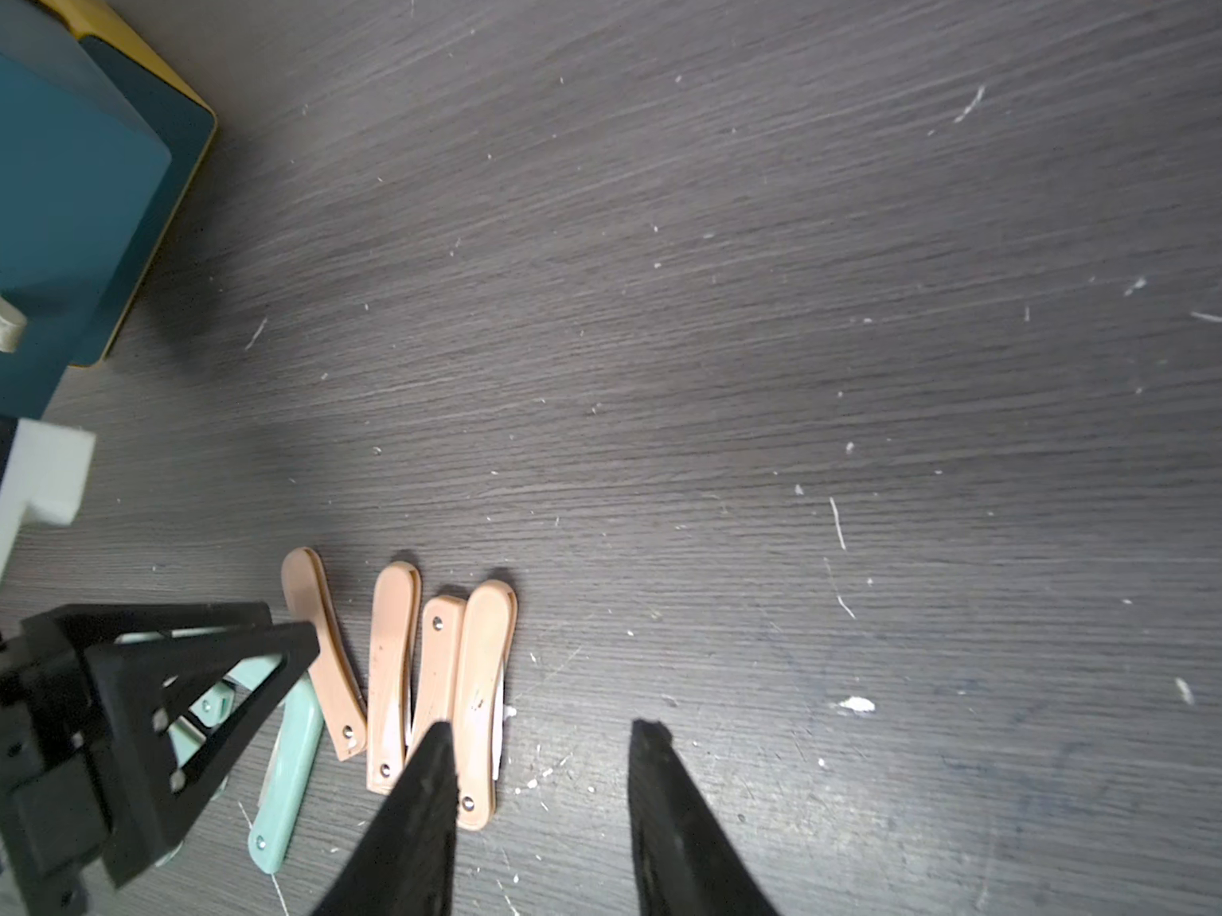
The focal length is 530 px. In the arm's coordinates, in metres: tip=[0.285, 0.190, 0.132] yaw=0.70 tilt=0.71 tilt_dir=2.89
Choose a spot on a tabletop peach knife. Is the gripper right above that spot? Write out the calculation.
Tabletop peach knife: at (304, 582)
Where the gripper would land: (703, 615)
Gap right in the image ≈ -0.206 m
Gap up in the image ≈ -0.002 m
Image right, in the arm's axes = (cos(yaw), sin(yaw)) = (cos(0.70), sin(0.70)) = (0.765, 0.644)
Image up, in the arm's axes = (-sin(yaw), cos(yaw)) = (-0.644, 0.765)
Move = gap right · image right + gap up · image up = -0.206 · (0.765, 0.644) + (-0.002) · (-0.644, 0.765) = (-0.156, -0.134) m
Goal = tip + move = (0.285, 0.190) + (-0.156, -0.134) = (0.129, 0.056) m
Length of the move = √((-0.156)² + (-0.134)²) = 0.206 m
Lined up (within 0.02 m)? 0.206 ≥ 0.02, so no
